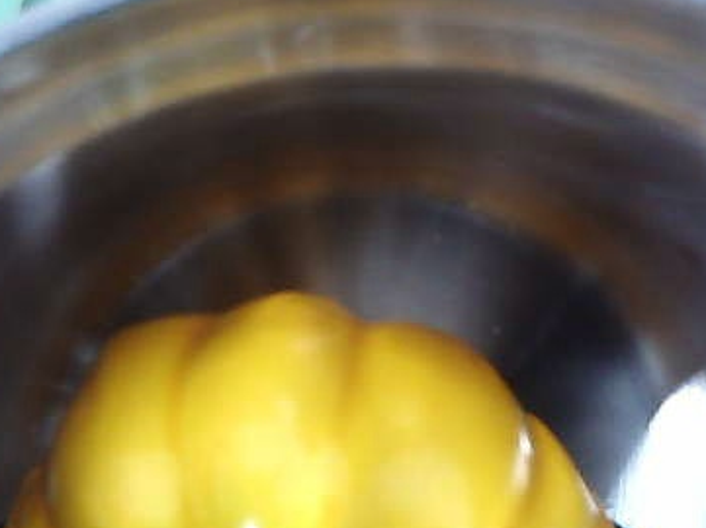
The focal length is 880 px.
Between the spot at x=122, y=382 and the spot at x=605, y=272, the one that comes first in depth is the spot at x=122, y=382.
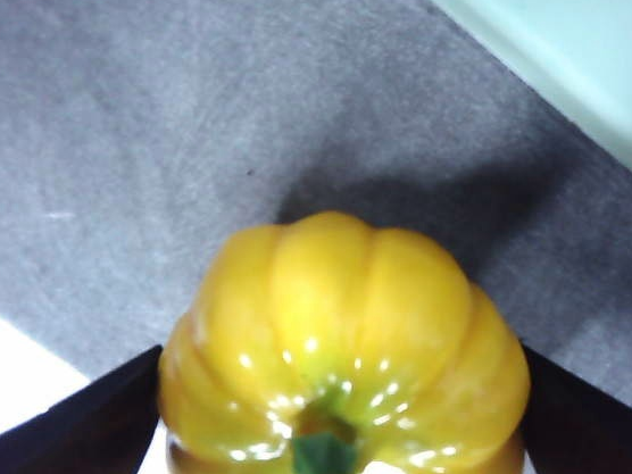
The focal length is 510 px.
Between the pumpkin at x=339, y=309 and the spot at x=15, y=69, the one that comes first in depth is the pumpkin at x=339, y=309.
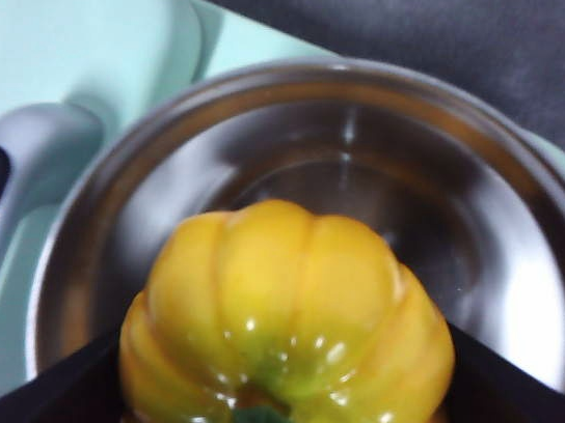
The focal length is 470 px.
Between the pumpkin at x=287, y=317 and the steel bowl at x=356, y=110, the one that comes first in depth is the pumpkin.
